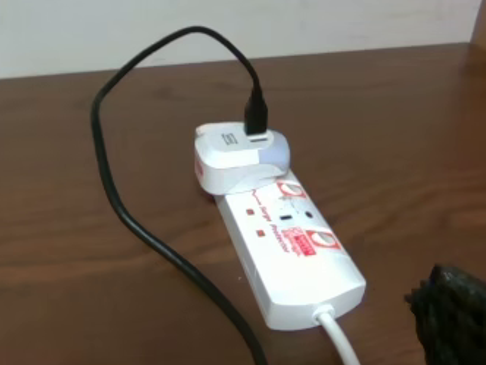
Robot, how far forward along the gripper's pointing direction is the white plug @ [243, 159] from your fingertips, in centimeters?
about 23.4 centimeters
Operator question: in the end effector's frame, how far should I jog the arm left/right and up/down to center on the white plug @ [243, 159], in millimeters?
49 millimeters right; 82 millimeters down
